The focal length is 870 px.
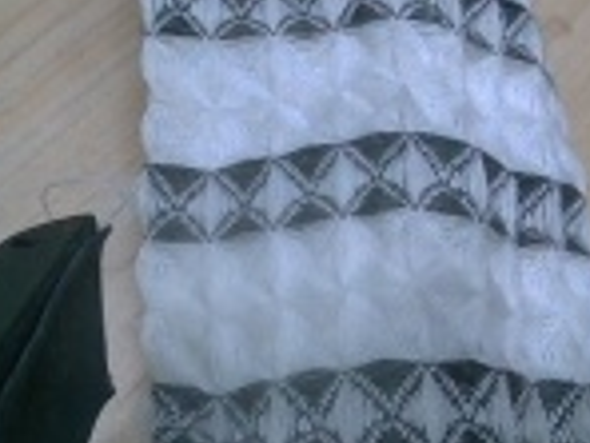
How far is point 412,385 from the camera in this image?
0.11 metres

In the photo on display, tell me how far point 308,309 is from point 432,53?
4.8 cm

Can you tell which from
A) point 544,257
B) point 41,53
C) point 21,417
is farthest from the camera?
point 41,53

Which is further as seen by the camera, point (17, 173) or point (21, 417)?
point (17, 173)

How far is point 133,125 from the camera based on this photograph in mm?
161

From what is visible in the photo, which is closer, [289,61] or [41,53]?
[289,61]

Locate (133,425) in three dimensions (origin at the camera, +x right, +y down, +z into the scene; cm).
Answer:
(-2.5, 3.2, 13.6)

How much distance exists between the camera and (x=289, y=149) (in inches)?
5.33

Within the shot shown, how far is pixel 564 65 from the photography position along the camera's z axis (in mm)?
188

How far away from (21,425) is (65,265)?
17mm

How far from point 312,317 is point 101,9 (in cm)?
8.6

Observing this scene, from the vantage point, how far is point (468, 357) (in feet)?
0.38

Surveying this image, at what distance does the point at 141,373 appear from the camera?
140 millimetres

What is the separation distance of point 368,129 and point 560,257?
0.04 metres

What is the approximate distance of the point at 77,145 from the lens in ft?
0.52

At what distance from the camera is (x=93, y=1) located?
0.17 metres

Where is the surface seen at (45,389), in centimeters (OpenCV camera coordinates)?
(-2.2, 1.5, 7.5)

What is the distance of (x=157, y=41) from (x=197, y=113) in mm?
14

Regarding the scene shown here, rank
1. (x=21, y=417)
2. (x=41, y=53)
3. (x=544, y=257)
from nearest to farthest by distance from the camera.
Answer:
(x=21, y=417), (x=544, y=257), (x=41, y=53)

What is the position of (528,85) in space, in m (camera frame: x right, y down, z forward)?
(0.041, -0.024, 0.152)

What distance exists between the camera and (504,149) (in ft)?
0.47
